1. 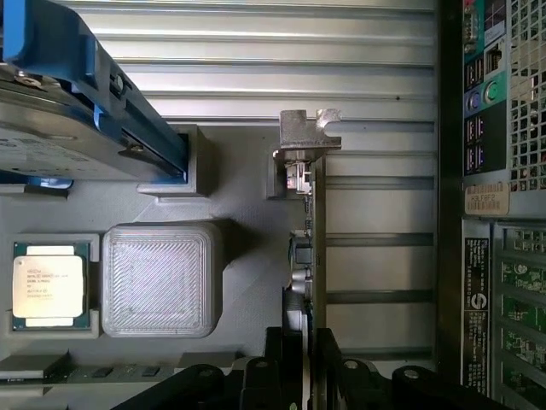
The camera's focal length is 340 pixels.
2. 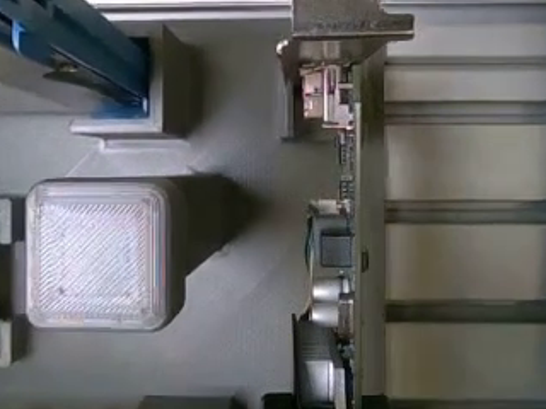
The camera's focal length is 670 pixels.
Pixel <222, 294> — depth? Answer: 10.5 in
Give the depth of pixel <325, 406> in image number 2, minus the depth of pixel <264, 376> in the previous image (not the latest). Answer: 1.5 in
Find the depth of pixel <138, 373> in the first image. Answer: 8.0 in
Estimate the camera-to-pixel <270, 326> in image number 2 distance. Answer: 10.5 in
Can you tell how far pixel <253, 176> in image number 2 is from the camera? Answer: 10.4 in
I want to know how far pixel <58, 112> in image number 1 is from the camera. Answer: 3.5 in
